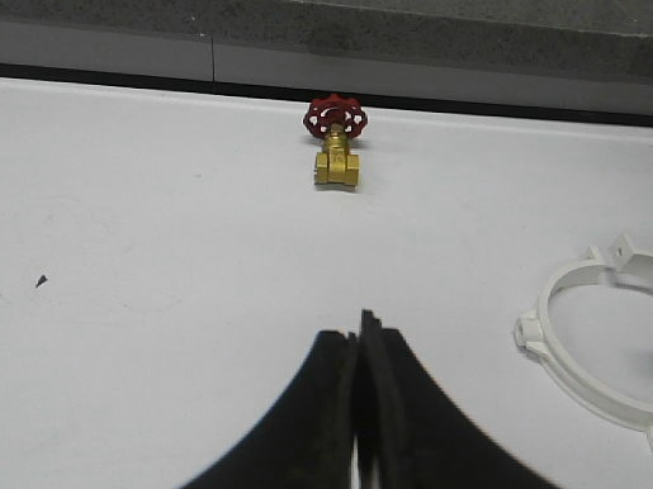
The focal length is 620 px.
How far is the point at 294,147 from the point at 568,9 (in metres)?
0.27

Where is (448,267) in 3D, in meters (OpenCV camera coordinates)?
(0.087, 0.017, 0.441)

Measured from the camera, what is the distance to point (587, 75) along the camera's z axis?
55.3 centimetres

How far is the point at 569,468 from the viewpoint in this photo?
33.9cm

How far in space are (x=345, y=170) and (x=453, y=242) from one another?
0.326ft

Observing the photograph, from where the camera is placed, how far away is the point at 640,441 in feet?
1.16

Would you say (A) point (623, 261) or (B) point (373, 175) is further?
(B) point (373, 175)

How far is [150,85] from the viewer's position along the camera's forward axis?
1.866 ft

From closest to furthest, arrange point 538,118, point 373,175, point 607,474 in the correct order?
point 607,474 < point 373,175 < point 538,118

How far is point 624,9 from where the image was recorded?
555 mm

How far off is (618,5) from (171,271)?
1.522 feet

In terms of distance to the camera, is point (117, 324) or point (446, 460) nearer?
point (446, 460)

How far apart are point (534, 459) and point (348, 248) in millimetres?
184

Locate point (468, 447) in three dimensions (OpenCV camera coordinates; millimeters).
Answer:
(18, 26, 79)

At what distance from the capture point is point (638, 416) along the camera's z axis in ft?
1.15

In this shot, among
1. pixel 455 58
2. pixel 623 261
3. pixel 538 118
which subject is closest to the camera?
pixel 623 261

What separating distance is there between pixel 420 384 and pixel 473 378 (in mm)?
292

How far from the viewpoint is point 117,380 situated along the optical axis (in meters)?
0.35

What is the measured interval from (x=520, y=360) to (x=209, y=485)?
34.9 centimetres

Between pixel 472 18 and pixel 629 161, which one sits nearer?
pixel 472 18

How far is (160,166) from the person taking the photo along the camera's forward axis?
490 mm

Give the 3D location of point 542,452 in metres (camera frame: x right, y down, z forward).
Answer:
(0.119, 0.115, 0.344)

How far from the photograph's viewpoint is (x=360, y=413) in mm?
113
